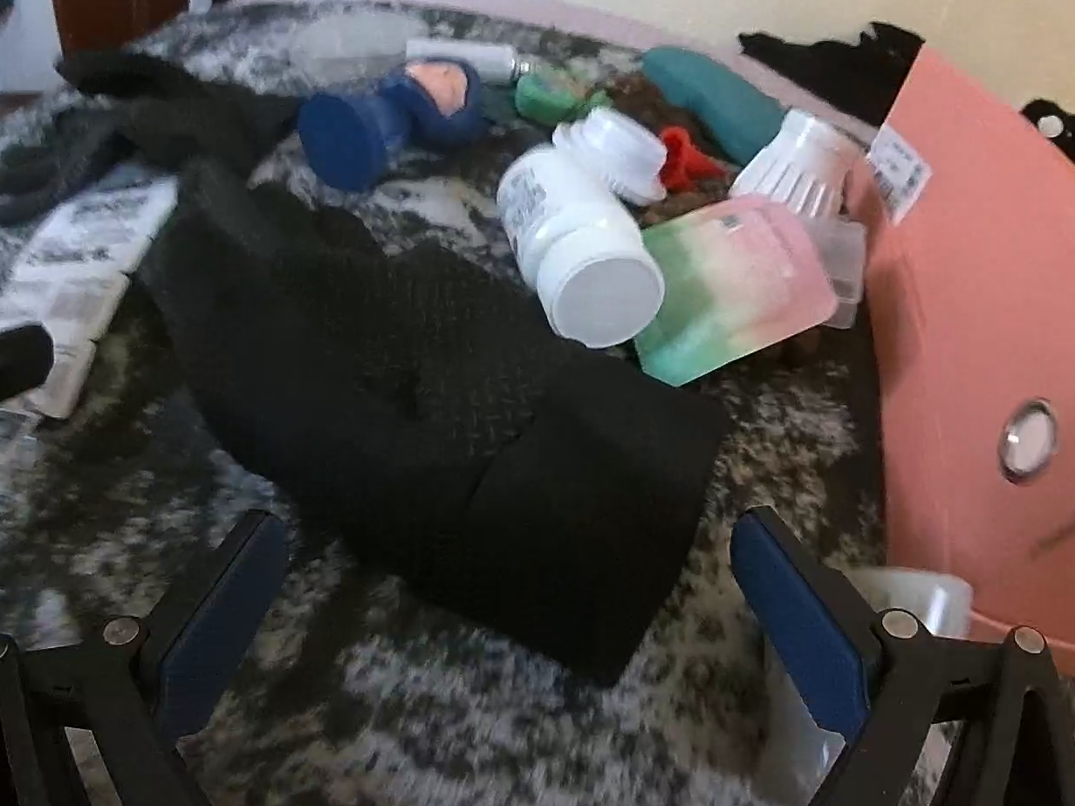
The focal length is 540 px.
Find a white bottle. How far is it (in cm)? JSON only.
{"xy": [577, 242], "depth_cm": 16.8}
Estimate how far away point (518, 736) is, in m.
0.114
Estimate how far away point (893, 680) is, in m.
0.051
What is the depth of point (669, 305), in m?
0.190
